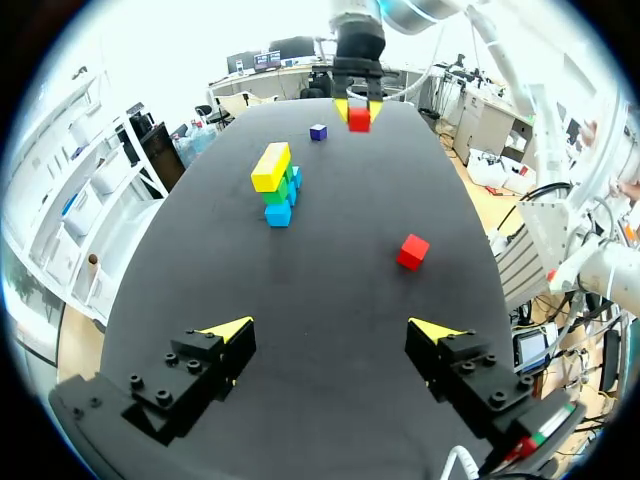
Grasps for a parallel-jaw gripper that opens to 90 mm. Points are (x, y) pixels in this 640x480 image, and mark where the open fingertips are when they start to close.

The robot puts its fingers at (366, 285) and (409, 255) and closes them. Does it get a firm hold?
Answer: No

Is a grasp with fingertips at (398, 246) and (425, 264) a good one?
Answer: Yes

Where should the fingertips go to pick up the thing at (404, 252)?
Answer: [[395, 246], [427, 265]]

